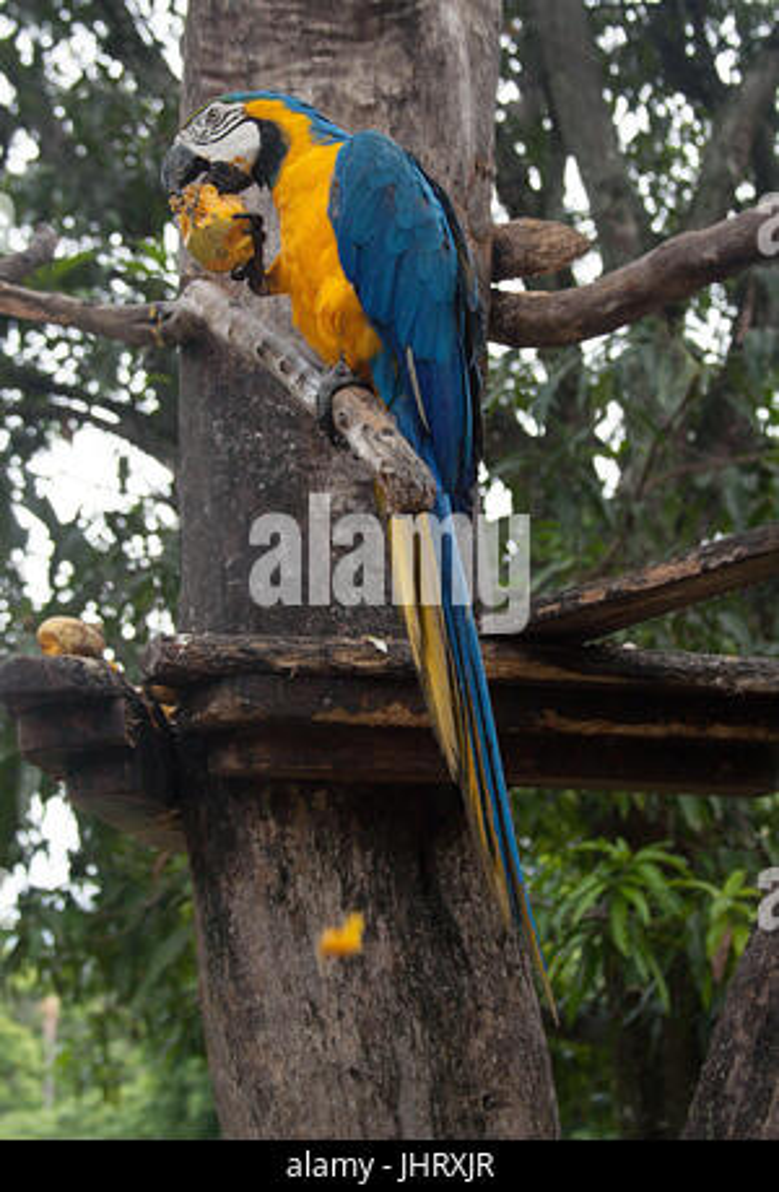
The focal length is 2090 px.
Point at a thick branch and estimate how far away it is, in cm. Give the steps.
Position in the image: (305, 388)
Endpoints: (190, 284), (434, 497)
Span in pixels = √((434 - 190)² + (497 - 284)²) = 324 px
Physical span ≈ 25.6 cm
Distance = focal length · physical span / span in pixels = 2090 · 25.6 / 324 = 165.1 cm
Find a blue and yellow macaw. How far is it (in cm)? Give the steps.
Position in the image: (406, 349)
Endpoints: (297, 99), (546, 988)
Span in pixels = √((546 - 297)² + (988 - 99)²) = 923 px
Physical span ≈ 77.5 cm
Distance = focal length · physical span / span in pixels = 2090 · 77.5 / 923 = 175.5 cm
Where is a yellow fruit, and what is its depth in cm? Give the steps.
Position in the image: (214, 227)
Endpoints: (185, 188), (237, 266)
Span in pixels = √((237 - 185)² + (266 - 188)²) = 94 px
Physical span ≈ 8.0 cm
Distance = focal length · physical span / span in pixels = 2090 · 8.0 / 94 = 177.9 cm
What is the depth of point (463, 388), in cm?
177.8
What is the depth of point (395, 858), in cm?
179.6
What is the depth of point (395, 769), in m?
1.777
